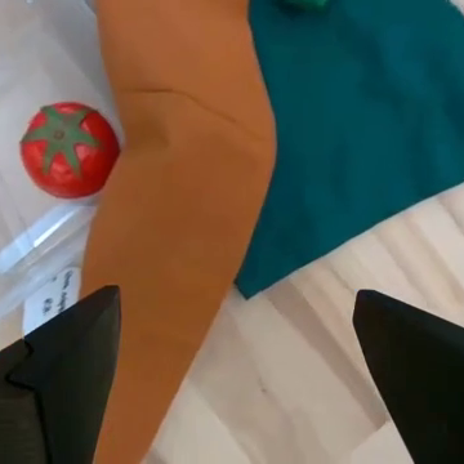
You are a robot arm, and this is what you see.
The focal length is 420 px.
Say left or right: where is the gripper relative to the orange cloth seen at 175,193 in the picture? Right
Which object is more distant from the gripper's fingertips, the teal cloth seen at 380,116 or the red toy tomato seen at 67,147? The teal cloth
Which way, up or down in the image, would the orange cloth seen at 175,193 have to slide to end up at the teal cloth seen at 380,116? Up
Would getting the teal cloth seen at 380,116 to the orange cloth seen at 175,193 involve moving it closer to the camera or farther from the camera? Closer
